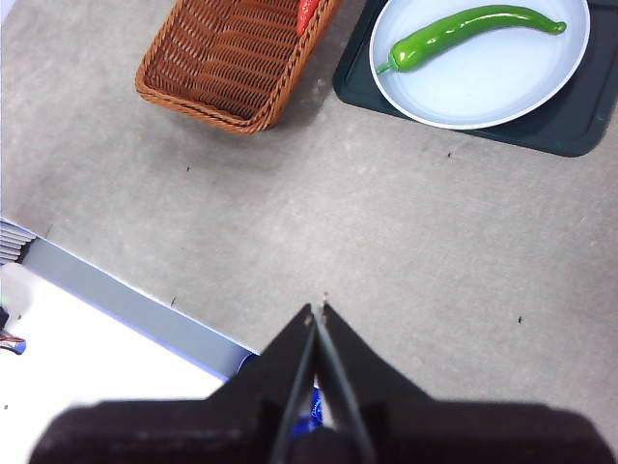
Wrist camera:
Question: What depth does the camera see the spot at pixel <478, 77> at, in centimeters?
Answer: 43.2 centimeters

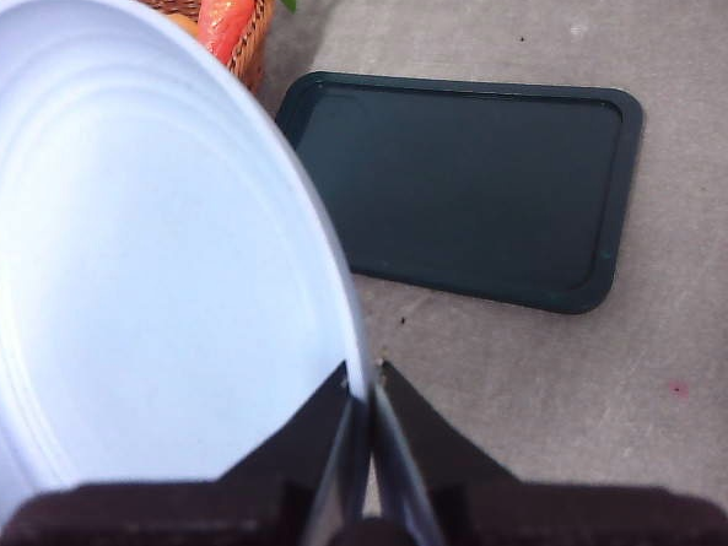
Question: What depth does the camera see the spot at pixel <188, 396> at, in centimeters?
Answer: 19.2 centimeters

